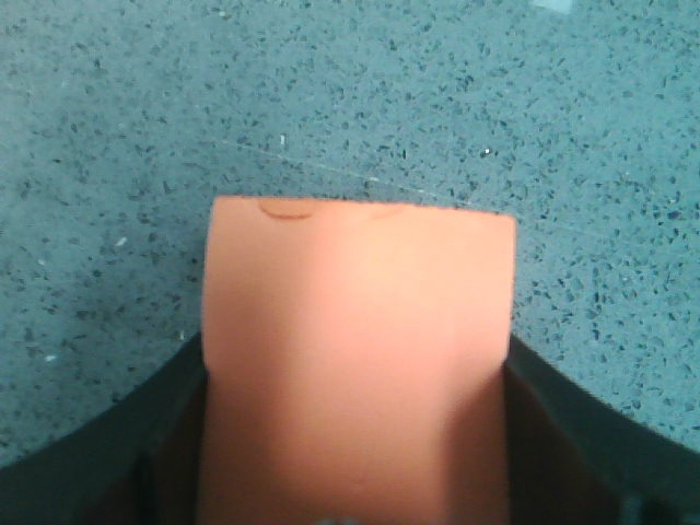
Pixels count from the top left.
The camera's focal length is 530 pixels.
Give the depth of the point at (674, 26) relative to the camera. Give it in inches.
7.6 in.
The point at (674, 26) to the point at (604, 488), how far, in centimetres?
18.6 cm.
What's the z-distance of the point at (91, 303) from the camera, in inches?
6.2 in.
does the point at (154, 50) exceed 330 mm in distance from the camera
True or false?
False.
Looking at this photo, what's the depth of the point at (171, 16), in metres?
0.185 m.
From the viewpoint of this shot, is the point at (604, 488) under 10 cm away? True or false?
True.
